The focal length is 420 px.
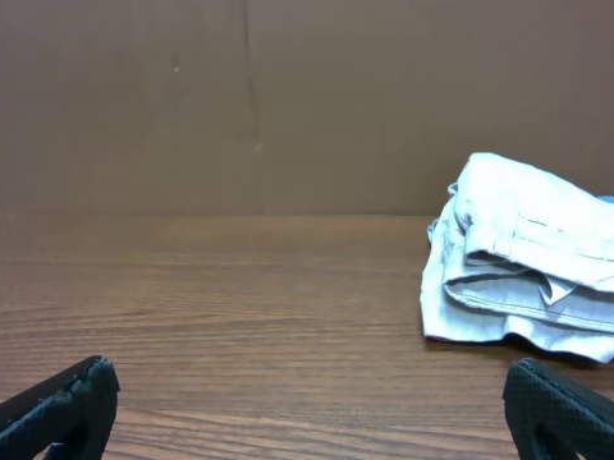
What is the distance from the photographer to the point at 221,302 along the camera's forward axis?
17.38 inches

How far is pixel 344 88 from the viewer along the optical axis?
547 millimetres

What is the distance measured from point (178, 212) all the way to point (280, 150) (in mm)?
199

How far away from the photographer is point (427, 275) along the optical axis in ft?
1.354

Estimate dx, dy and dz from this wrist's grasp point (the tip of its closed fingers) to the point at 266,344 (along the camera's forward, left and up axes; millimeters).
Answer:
(284, 37, -70)

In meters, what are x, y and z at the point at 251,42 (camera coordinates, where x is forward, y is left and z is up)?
(0.528, 0.071, 0.239)

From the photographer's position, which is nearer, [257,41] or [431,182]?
[257,41]

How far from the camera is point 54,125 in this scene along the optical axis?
0.607 m

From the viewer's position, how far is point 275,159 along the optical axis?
1.981 ft

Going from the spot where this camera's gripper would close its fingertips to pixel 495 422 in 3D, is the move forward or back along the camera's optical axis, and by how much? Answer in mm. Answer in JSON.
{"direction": "forward", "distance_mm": 201}

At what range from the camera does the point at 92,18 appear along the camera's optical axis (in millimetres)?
529

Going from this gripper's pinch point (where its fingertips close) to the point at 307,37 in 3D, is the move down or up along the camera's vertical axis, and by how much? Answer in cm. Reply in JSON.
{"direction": "up", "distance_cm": 27.7}

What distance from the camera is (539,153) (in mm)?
572

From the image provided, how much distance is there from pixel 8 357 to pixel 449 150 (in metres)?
0.561

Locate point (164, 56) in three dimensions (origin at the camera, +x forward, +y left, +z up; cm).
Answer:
(54.5, 18.8, 22.9)

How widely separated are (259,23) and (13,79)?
360 mm

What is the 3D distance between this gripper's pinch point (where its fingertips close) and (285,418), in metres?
0.236

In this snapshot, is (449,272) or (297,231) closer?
(449,272)

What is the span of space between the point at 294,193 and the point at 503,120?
0.307 metres

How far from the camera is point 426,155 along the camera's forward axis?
58.4 centimetres

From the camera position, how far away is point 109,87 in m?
0.572

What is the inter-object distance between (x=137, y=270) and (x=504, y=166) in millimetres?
445

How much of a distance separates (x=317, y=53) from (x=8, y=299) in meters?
0.465

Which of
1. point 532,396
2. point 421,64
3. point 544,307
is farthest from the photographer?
point 421,64

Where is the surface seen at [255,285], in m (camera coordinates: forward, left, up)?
(0.468, 0.058, -0.063)

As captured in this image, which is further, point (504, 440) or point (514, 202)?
point (514, 202)

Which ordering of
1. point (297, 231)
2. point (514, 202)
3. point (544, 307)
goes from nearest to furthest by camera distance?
point (544, 307)
point (514, 202)
point (297, 231)
